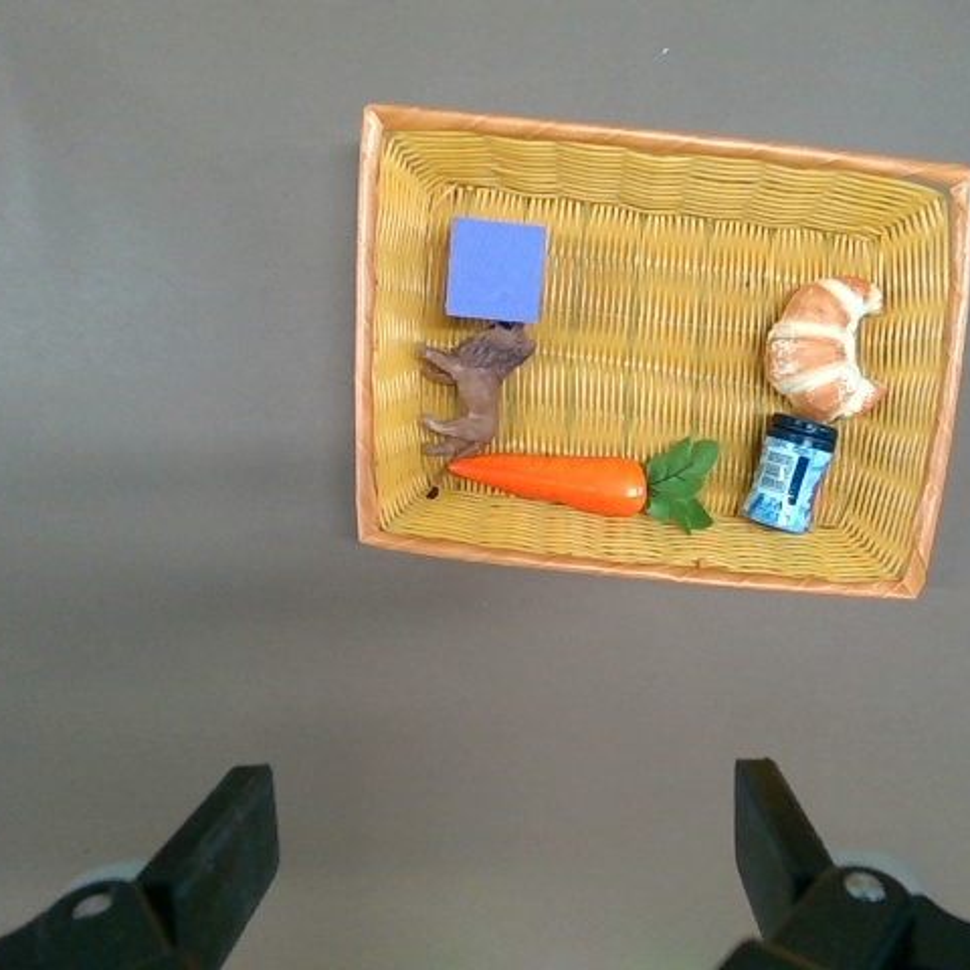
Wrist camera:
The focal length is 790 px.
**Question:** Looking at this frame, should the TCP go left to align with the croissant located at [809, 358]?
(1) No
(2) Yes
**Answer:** 1

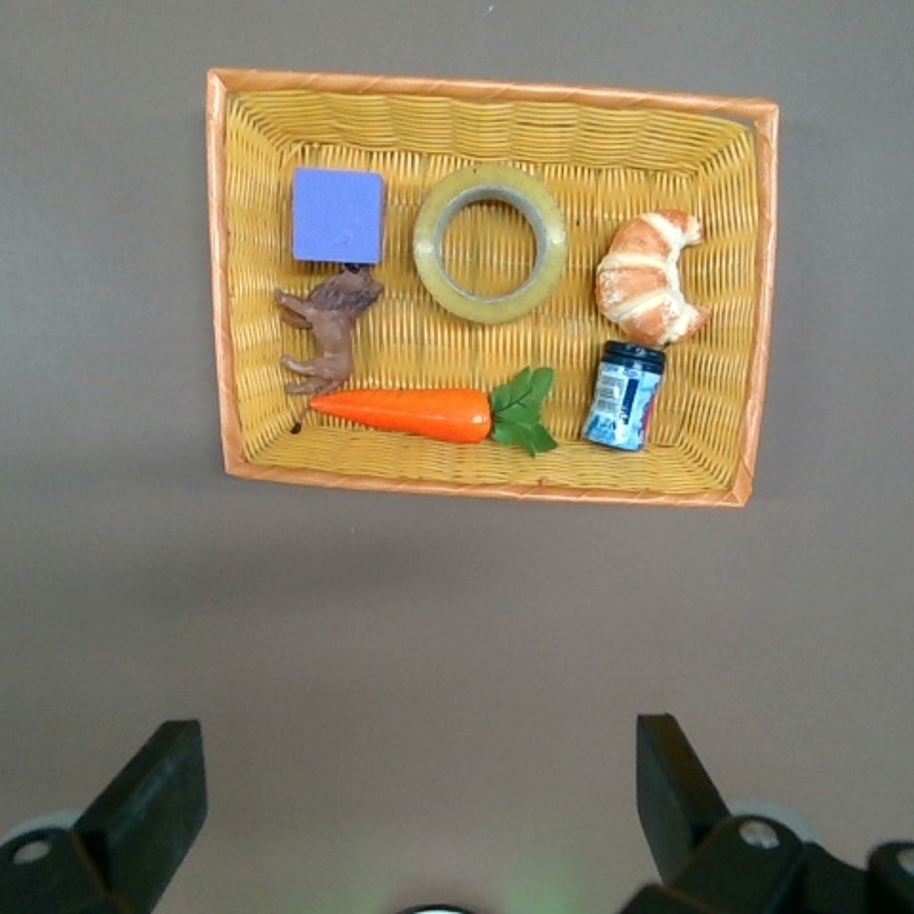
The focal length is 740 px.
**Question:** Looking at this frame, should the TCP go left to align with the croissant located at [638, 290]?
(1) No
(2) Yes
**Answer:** 1

